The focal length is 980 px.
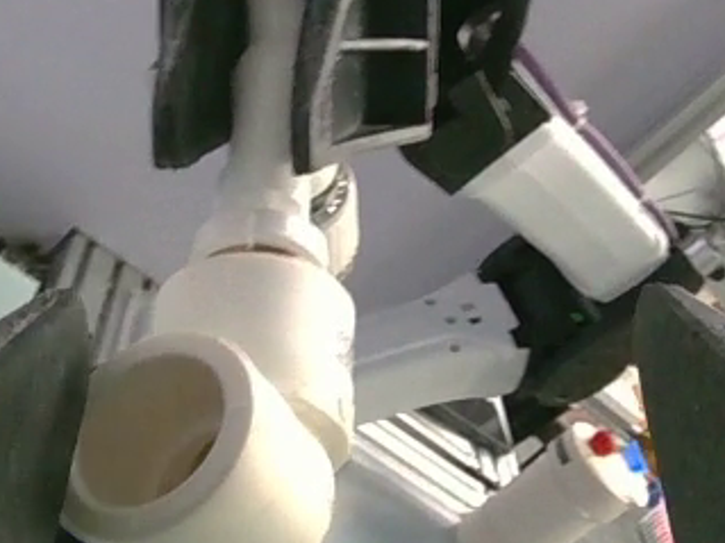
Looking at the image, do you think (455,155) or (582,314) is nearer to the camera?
(455,155)

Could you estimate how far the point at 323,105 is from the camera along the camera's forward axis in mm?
191

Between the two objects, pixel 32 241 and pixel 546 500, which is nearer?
pixel 32 241

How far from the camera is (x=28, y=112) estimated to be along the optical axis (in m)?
0.77

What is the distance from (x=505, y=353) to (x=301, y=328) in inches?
15.53

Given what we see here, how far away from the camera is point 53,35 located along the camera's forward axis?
73.5 centimetres

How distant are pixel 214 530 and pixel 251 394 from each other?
19 millimetres

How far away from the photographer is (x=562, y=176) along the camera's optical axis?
455mm

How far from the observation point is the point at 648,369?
136 mm

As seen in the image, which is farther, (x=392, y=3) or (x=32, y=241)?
(x=32, y=241)

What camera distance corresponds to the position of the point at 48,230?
32.73 inches

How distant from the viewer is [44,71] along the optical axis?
0.75 metres

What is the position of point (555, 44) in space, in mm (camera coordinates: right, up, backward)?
(153, 180, -760)

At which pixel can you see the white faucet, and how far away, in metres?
(271,128), 0.200 metres

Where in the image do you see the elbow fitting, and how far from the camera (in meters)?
[210, 446], 0.140 meters

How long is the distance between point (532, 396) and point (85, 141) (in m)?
0.43

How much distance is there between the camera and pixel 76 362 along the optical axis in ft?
0.45

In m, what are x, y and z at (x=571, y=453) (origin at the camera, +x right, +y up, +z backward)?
(0.188, -0.162, -0.890)

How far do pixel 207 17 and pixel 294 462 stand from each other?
10.7 cm
